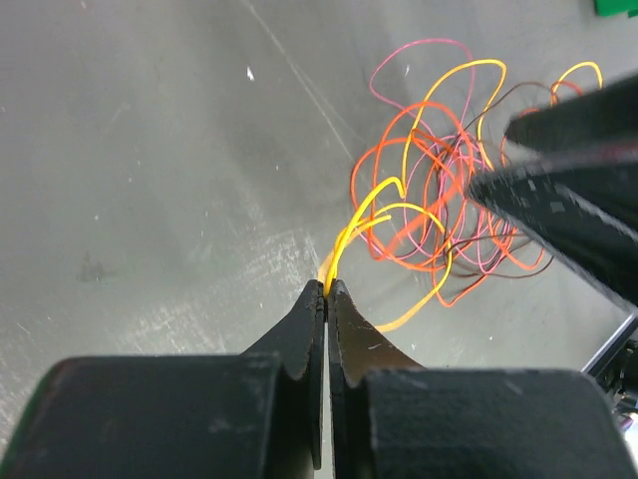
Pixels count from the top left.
Looking through the camera, the spot at pixel x=308, y=462 is about 7.4 centimetres away.
The camera depth at the spot at pixel x=441, y=59 is 27.7 centimetres.
The Euclidean distance from the spot at pixel x=147, y=212 to the spot at pixel x=284, y=131 measures 8.7 centimetres.
The spot at pixel x=591, y=188 is at a depth of 13.8 centimetres.
The distance between the lens and the spot at pixel x=284, y=131 is 22.4 centimetres.
The distance from the camera to the spot at pixel x=147, y=212 comes out to 19.2 centimetres.
